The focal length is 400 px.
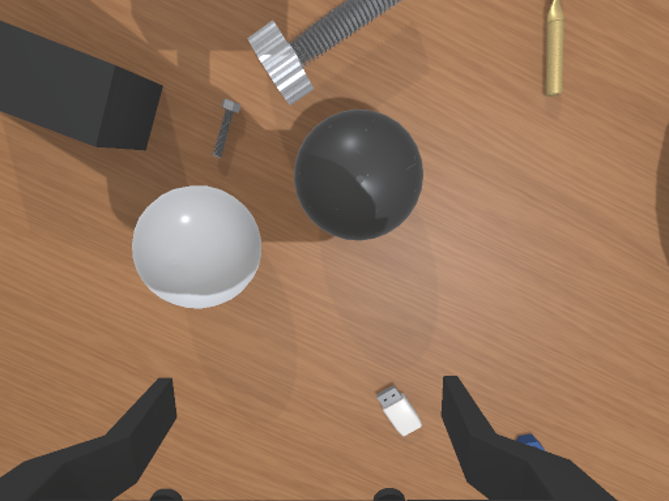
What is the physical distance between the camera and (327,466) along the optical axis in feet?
0.937

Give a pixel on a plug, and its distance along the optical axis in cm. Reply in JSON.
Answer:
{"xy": [399, 411], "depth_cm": 26.6}

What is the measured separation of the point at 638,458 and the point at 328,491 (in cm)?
21.7

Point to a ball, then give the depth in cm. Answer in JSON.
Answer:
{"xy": [196, 247], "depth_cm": 18.8}

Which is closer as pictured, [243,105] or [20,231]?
[243,105]

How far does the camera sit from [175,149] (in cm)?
24.2

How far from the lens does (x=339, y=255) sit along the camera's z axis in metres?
0.253

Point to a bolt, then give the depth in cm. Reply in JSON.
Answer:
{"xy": [225, 125], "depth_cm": 23.2}

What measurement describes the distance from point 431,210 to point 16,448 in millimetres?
338

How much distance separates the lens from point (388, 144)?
0.180m

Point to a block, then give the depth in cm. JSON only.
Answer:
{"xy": [75, 91], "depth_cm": 18.9}

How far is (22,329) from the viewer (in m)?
0.271

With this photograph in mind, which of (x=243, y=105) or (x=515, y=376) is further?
(x=515, y=376)

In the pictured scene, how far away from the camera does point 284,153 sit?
9.48 inches

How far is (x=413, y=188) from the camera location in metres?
0.190

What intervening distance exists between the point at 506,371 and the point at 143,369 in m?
0.245

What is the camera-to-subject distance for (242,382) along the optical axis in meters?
0.274

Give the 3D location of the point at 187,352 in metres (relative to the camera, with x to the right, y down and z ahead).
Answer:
(-0.099, 0.069, 0.270)

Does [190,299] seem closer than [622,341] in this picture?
Yes

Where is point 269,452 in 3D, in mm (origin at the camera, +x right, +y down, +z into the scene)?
(-46, 143, 285)

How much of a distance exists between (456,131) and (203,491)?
30.4 cm
